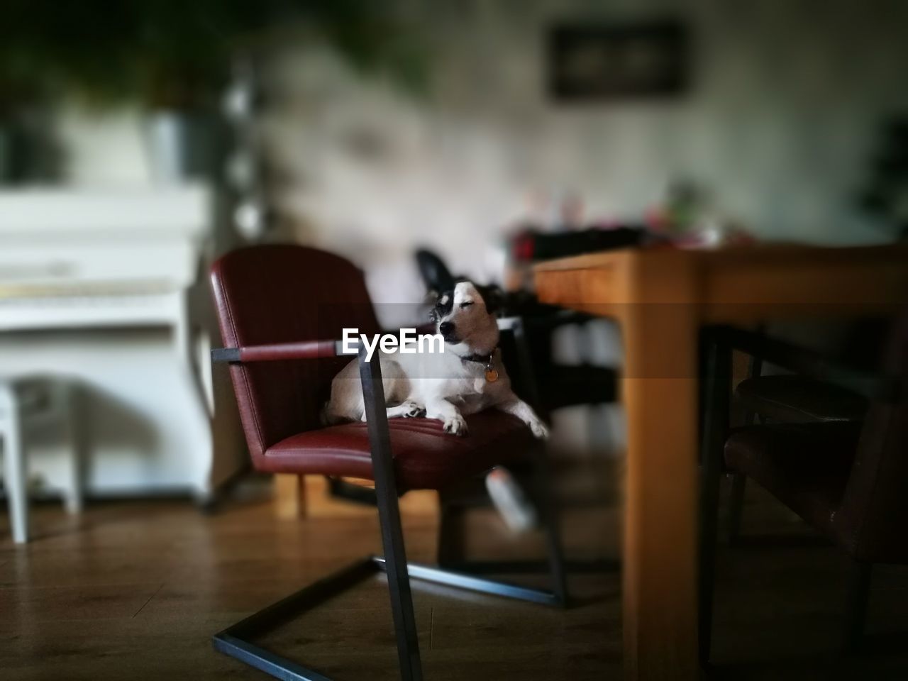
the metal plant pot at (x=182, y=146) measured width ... 0.7ft
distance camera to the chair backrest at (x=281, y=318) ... 5.5ft
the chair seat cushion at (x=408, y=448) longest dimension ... 1.6ft
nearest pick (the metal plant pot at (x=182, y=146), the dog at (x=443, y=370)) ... the dog
